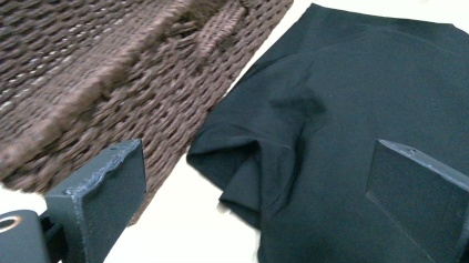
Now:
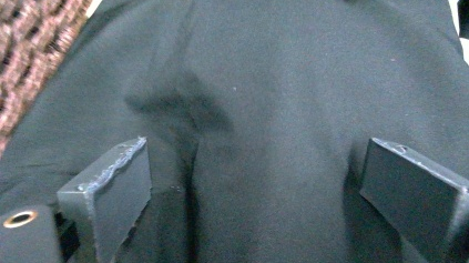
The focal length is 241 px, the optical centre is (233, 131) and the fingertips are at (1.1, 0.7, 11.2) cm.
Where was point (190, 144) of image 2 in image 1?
[300, 125]
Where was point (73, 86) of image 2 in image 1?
[243, 91]
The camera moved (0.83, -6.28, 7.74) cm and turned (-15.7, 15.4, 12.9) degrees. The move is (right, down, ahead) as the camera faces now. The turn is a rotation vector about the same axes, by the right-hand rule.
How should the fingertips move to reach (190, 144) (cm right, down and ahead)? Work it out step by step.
Match in image 1: (300, 125)
Lens distortion: small
With the camera's turn undone = (300, 125) rotated by (15.7, -15.4, -12.9) degrees = (225, 50)
Parallax in y = 50 - 144 = -94 px
Pixels from centre = 50 - 131 = -81 px
Depth = (focal length * move down - pixels from centre * move ahead) / parallax = (241 * (-6.28) - (-81) * 7.74) / (-94) = (-1513.48 - (-626.94)) / (-94) = -886.54 / (-94) = 9.4 cm
Right of the camera = (x - centre x) * depth / focal length = (190 - 233) * 9.4 / 241 = -1.7 cm
Down from the camera = (y - centre y) * depth / focal length = (144 - 131) * 9.4 / 241 = 0.5 cm
Offset = (right, down, depth) - fingertips = (-1.7, 0.5, 9.4) - (1.1, 0.7, 11.2) = (-2.8, -0.2, -1.8) cm
Between the fingers? maybe
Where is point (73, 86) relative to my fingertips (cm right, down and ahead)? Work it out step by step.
Match in image 1: (243, 91)
Lens distortion: small
With the camera's turn undone = (243, 91) rotated by (15.7, -15.4, -12.9) degrees = (157, 22)
Parallax in x = 157 - 73 = 84 px
Pixels from centre = 157 - 233 = -76 px
Depth = (focal length * move right - pixels from centre * move ahead) / parallax = (241 * 0.83 - (-76) * 7.74) / 84 = (200.03 - (-588.24)) / 84 = 788.27 / 84 = 9.4 cm
Right of the camera = (x - centre x) * depth / focal length = (73 - 233) * 9.4 / 241 = -6.2 cm
Down from the camera = (y - centre y) * depth / focal length = (86 - 131) * 9.4 / 241 = -1.8 cm
Offset = (right, down, depth) - fingertips = (-6.2, -1.8, 9.4) - (1.1, 0.7, 11.2) = (-7.3, -2.5, -1.8) cm
Between the fingers? no
